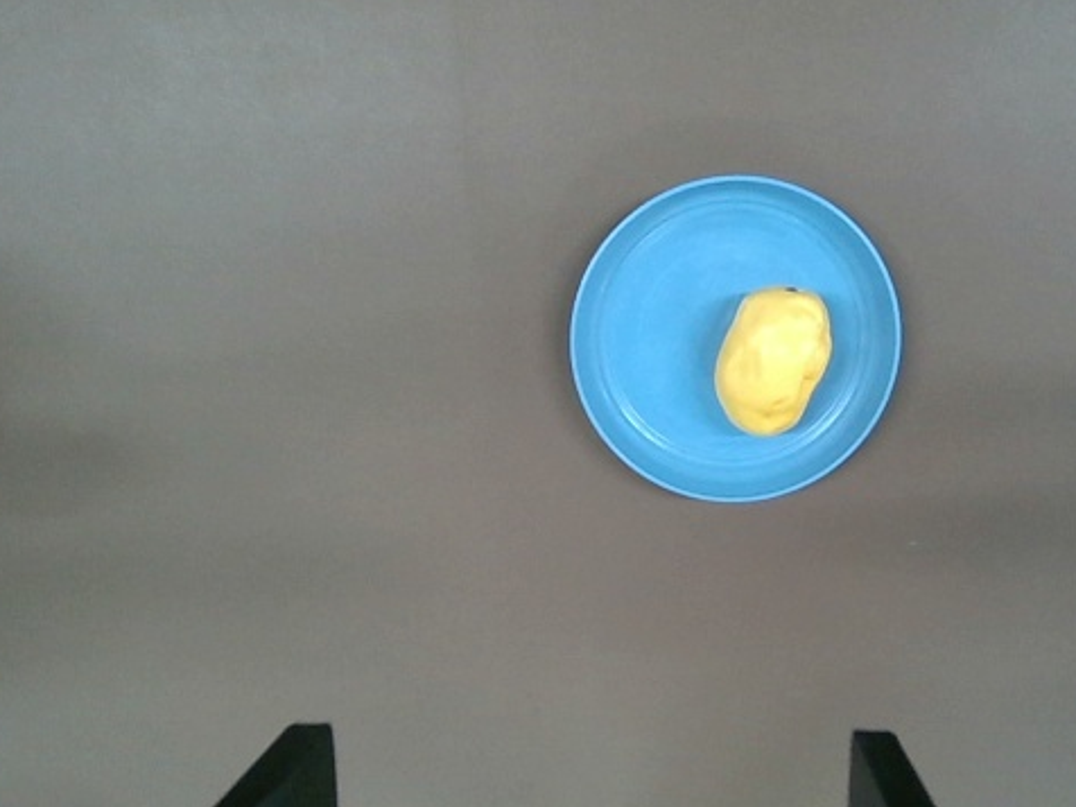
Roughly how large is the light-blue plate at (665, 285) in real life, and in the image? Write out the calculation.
Real span ≈ 19.9 cm
Edges: (570, 339), (900, 339)
Span in the image = 900 - 570 = 330 px
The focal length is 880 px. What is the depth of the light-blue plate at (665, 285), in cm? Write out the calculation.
Distance from the camera = focal length × real span / span in the image = 880 × 19.9 / 330 = 53.1 cm
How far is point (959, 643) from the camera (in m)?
0.596
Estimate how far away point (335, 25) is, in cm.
50.4
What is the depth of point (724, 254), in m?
0.528
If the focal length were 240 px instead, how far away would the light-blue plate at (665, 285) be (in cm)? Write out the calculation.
Distance from the camera = focal length × real span / span in the image = 240 × 19.9 / 330 = 14.5 cm
